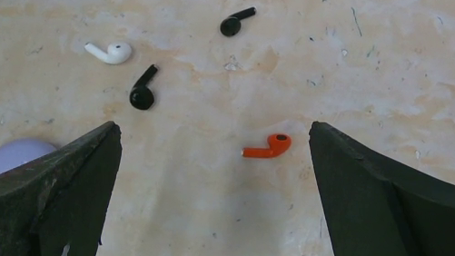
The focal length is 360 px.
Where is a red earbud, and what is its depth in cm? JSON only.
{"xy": [278, 142], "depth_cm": 22.4}
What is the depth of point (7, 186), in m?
0.08
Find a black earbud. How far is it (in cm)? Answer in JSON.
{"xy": [141, 97], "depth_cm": 23.5}
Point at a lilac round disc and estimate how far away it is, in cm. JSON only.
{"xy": [18, 152], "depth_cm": 21.0}
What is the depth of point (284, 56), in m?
0.26
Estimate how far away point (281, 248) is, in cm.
21.4
